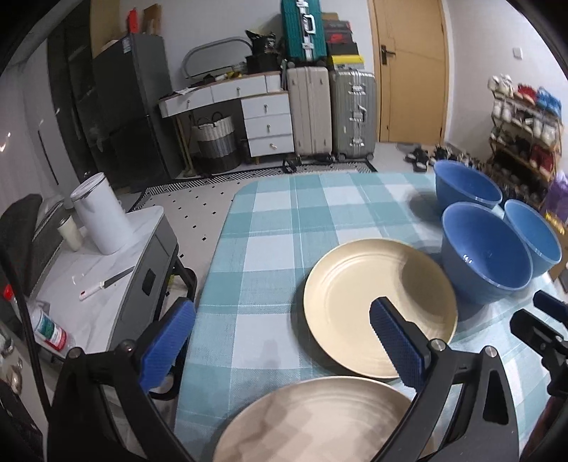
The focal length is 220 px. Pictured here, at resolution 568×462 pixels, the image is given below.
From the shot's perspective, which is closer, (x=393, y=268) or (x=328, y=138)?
(x=393, y=268)

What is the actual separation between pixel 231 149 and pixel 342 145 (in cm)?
87.7

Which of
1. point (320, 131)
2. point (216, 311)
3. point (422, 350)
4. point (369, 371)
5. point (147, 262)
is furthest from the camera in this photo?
point (320, 131)

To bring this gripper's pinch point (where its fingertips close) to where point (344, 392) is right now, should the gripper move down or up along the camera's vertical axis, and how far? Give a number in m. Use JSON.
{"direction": "down", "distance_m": 0.112}

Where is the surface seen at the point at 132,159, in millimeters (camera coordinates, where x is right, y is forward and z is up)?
(-1316, 1508, 679)

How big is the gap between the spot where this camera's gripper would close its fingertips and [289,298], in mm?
153

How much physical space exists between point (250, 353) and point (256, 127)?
1.572m

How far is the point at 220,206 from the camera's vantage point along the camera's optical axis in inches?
51.10

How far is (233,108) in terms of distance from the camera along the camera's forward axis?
164.0cm

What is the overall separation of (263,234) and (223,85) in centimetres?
140.9

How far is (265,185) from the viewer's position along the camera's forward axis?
0.510 meters

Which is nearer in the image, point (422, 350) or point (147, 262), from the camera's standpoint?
point (422, 350)

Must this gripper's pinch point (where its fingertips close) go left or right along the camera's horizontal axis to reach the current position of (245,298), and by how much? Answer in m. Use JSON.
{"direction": "left", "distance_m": 0.048}

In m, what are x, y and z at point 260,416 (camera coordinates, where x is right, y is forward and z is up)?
(-0.020, 0.150, -0.164)

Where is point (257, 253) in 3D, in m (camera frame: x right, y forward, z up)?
(-0.038, 0.342, -0.027)

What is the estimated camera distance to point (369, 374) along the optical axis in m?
0.171

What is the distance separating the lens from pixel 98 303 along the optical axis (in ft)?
1.262

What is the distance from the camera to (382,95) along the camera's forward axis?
163.2 cm

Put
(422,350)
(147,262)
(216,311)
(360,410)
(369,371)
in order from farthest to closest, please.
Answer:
1. (147,262)
2. (216,311)
3. (369,371)
4. (360,410)
5. (422,350)

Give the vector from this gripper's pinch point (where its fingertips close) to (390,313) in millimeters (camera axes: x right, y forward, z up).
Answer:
(51, -42, -1)

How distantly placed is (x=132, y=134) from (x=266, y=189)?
1.643 m

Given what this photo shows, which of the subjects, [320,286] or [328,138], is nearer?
[320,286]

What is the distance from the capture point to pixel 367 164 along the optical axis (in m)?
1.559

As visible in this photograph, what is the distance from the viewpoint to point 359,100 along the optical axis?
128.8cm

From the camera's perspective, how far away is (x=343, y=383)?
0.535 feet

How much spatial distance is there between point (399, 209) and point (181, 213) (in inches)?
50.21

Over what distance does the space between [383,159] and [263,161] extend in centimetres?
102.4
